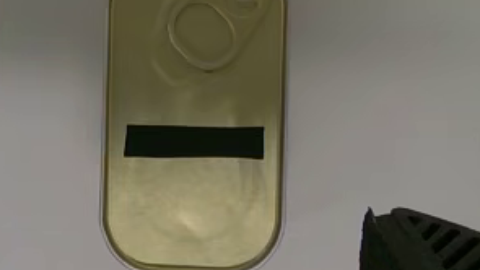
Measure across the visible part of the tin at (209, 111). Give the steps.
Actual size ≈ 5.6 cm
Edge pixels: (104, 109), (283, 114)
Apparent size = sqrt((283 - 104)^2 + (114 - 109)^2) = 179 px
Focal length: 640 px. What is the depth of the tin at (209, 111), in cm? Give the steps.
Depth = focal length * actual size / apparent size = 640 * 5.6 / 179 = 20.0 cm
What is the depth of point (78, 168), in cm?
24.4
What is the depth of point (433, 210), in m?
0.25
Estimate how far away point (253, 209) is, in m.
0.20
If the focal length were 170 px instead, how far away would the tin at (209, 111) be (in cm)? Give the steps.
Depth = focal length * actual size / apparent size = 170 * 5.6 / 179 = 5.3 cm
